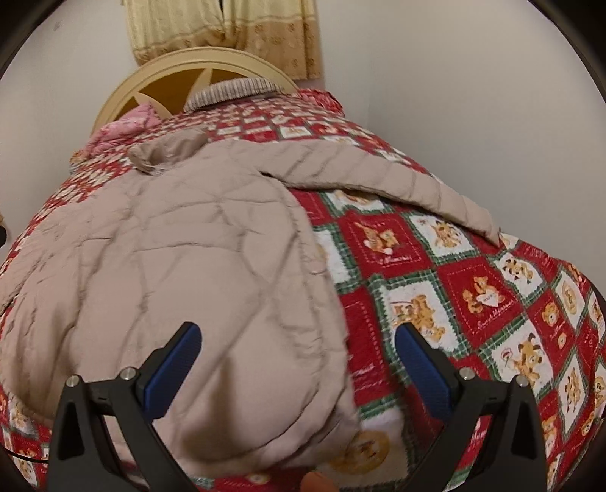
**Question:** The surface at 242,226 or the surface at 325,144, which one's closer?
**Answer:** surface at 242,226

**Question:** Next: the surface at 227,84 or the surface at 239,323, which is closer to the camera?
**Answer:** surface at 239,323

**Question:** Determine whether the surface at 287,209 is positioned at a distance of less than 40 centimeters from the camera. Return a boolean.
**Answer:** True

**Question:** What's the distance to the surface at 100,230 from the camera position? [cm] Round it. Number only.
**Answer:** 25

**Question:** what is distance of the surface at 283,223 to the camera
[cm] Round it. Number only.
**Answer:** 21

